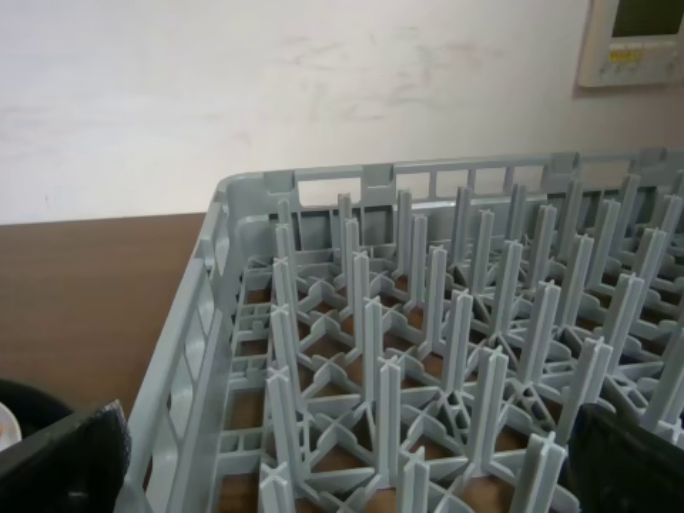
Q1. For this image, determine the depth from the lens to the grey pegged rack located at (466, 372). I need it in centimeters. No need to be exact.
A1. ~32 centimeters

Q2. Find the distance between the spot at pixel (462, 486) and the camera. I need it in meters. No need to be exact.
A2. ~0.25 meters

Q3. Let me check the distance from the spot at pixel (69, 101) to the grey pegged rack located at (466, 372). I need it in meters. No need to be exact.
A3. ~0.54 meters

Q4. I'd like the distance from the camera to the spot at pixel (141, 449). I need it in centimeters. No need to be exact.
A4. ~18 centimeters

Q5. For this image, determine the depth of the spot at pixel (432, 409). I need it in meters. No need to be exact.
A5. ~0.29 meters

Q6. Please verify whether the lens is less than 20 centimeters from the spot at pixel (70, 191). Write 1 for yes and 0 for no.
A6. 0

